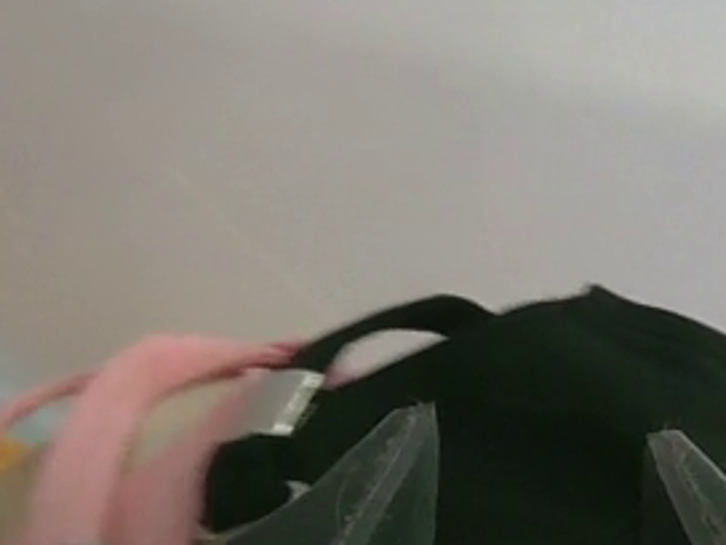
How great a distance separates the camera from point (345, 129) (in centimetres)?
56.0

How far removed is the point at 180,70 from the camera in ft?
1.74

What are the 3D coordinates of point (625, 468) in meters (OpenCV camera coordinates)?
(0.057, 0.043, 0.220)

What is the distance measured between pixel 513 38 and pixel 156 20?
0.17m

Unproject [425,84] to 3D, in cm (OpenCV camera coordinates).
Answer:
(3.3, -9.5, 53.5)

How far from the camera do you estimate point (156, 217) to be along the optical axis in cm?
61.6

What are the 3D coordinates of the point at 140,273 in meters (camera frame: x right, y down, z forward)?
(-0.131, 0.002, 0.658)

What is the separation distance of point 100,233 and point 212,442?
1.352 feet

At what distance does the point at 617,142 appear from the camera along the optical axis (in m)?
0.57

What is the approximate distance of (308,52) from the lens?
51.8 centimetres

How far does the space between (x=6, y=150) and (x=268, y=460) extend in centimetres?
39.5

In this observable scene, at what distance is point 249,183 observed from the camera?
0.59 m

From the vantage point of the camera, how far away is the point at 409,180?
59.0 cm

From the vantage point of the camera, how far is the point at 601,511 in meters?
0.22

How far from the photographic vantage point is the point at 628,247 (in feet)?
2.10

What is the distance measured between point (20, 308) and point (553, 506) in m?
0.53

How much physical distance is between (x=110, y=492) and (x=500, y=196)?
40.2cm
